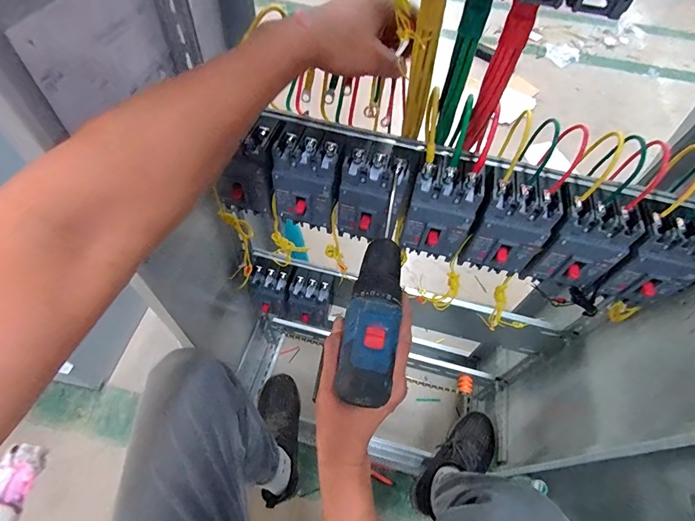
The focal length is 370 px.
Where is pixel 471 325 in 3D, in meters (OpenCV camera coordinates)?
(0.275, 0.144, 0.820)

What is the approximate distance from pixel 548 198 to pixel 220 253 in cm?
54.0

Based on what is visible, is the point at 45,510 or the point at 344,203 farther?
the point at 45,510

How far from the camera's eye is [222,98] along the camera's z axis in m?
0.287

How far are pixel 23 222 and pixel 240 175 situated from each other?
254mm

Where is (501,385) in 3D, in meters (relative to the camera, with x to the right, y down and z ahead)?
(0.404, 0.327, 0.971)

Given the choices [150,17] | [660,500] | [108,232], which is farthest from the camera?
[660,500]

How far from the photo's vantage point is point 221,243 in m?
0.678

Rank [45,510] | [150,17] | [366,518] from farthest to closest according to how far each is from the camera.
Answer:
[45,510], [150,17], [366,518]

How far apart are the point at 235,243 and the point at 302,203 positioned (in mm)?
294

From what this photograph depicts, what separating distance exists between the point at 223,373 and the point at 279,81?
38.4cm

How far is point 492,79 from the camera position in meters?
0.329

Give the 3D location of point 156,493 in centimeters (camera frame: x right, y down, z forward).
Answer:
(-23.2, 28.3, 45.0)

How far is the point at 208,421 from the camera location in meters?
0.491

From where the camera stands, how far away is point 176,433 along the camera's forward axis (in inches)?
18.44

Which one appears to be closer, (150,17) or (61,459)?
(150,17)

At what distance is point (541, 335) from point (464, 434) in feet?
1.121

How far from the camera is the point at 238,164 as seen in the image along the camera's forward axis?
444 mm

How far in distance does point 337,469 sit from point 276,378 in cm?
63.6

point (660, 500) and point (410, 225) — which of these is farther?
point (660, 500)

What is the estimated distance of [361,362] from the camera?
29.9cm

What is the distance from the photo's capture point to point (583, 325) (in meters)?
0.658

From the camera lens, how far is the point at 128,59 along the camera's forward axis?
0.371 meters
